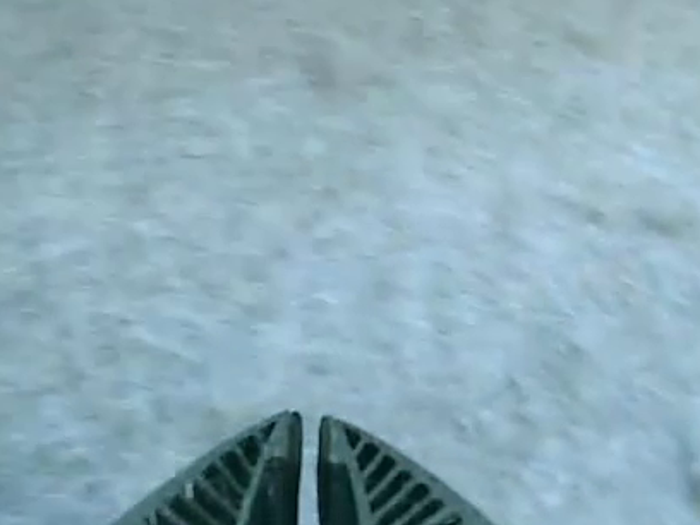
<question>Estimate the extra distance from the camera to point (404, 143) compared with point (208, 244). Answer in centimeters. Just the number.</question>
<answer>4.5</answer>
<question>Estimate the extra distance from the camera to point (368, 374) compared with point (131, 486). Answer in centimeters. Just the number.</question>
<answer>3.2</answer>
